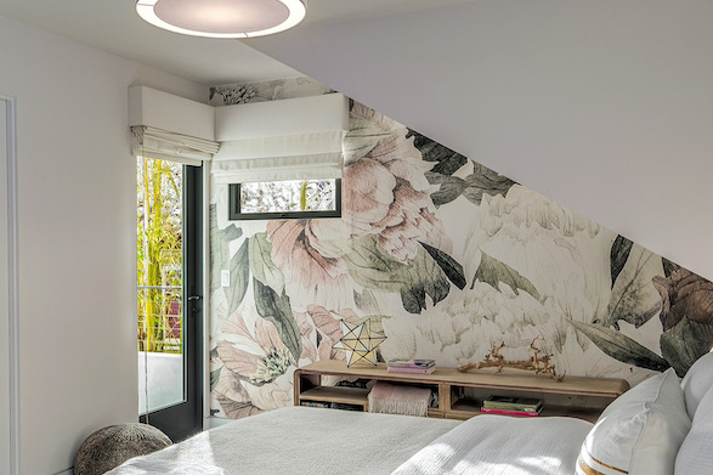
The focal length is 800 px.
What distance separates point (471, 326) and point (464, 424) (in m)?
1.74

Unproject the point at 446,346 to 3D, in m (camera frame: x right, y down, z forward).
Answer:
(0.50, 0.64, 4.77)

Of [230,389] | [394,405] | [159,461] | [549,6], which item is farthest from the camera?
[230,389]

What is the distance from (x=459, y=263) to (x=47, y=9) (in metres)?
2.61

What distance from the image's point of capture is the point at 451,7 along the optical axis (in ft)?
12.4

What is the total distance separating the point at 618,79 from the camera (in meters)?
3.60

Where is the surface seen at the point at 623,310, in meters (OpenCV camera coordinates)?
(1.35, 0.38, 4.40)

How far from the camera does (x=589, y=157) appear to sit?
3631mm

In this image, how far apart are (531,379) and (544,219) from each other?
2.85 feet

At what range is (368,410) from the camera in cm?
445

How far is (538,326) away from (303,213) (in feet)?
5.26

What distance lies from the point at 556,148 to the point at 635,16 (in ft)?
1.99

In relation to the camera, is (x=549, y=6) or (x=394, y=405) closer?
(x=549, y=6)

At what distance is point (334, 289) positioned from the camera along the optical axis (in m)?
5.05

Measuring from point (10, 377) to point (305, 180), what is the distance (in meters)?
2.23

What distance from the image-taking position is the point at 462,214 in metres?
4.74

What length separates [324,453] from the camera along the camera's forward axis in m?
2.64

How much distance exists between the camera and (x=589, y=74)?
3.63m

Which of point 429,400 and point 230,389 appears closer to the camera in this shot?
point 429,400

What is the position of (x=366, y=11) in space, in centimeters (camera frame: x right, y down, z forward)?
(3, -104, 380)

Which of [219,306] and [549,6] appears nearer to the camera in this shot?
[549,6]

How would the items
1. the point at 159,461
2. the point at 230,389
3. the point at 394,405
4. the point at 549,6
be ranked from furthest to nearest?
1. the point at 230,389
2. the point at 394,405
3. the point at 549,6
4. the point at 159,461

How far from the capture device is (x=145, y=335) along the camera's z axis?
4.91m
